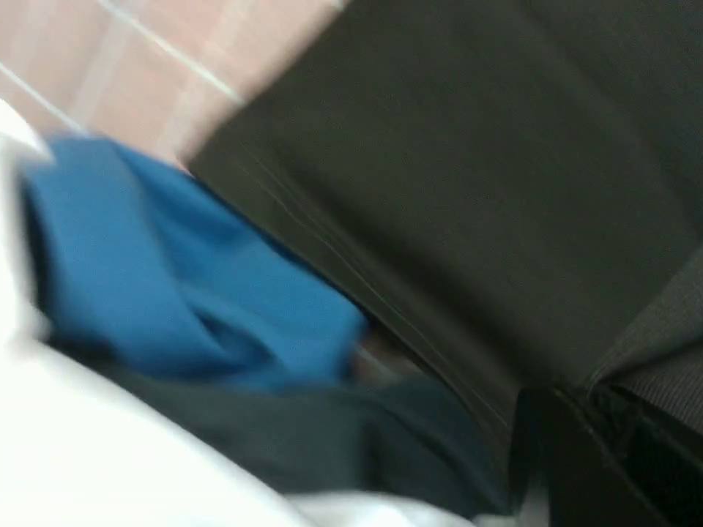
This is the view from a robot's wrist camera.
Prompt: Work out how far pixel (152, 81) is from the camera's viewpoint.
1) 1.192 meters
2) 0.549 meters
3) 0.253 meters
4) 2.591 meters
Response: 3

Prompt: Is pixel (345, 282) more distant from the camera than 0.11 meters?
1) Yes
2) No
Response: 1

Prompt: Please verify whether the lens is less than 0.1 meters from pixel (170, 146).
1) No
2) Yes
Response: 1

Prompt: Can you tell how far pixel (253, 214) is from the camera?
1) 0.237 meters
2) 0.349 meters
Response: 1

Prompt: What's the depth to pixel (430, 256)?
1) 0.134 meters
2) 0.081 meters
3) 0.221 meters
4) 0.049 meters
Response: 3

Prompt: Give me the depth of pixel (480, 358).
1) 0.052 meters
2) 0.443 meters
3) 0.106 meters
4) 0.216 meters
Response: 4

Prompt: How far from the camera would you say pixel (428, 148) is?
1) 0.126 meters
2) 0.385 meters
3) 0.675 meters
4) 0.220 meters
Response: 4

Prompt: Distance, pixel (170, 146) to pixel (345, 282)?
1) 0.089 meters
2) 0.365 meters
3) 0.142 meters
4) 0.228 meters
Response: 1

